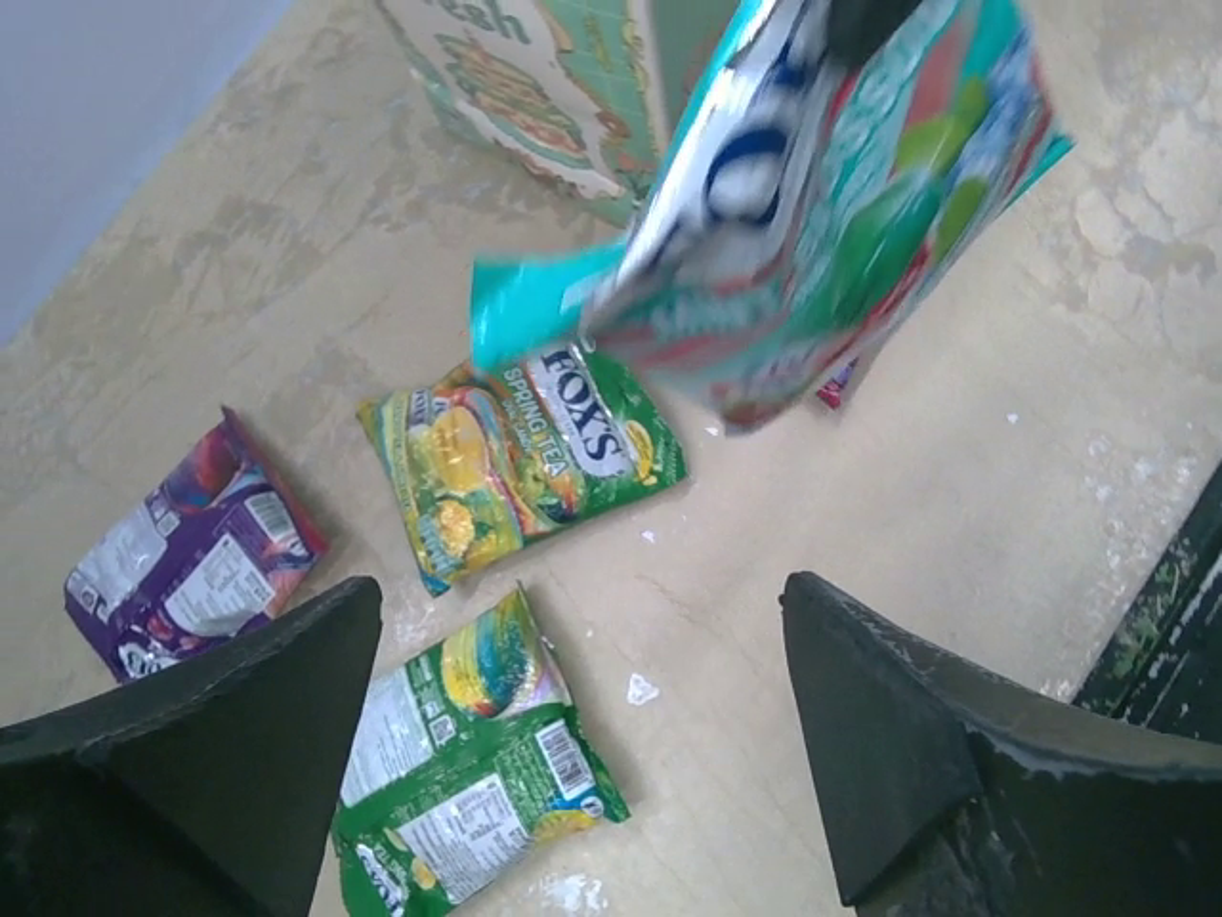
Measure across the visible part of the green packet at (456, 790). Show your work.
Real size ≈ 11.8 cm
Endpoints: (393, 670), (498, 871)
Size in the image = √((498 - 393)² + (871 - 670)²) = 227 px
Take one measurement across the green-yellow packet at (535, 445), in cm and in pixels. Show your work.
Real size ≈ 15.5 cm
Endpoints: (397, 500), (649, 401)
Size in the image = √((649 - 397)² + (500 - 401)²) = 271 px
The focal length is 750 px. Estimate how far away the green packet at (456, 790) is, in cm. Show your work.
Depth = focal length × real size / size in the image = 750 × 11.8 / 227 = 39.0 cm
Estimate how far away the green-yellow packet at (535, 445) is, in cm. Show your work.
Depth = focal length × real size / size in the image = 750 × 15.5 / 271 = 42.9 cm
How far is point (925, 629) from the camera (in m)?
0.39
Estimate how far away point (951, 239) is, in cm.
18.1
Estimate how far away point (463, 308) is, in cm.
48.2
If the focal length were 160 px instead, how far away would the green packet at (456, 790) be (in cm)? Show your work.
Depth = focal length × real size / size in the image = 160 × 11.8 / 227 = 8.3 cm
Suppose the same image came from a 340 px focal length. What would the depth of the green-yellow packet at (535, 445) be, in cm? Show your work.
Depth = focal length × real size / size in the image = 340 × 15.5 / 271 = 19.4 cm
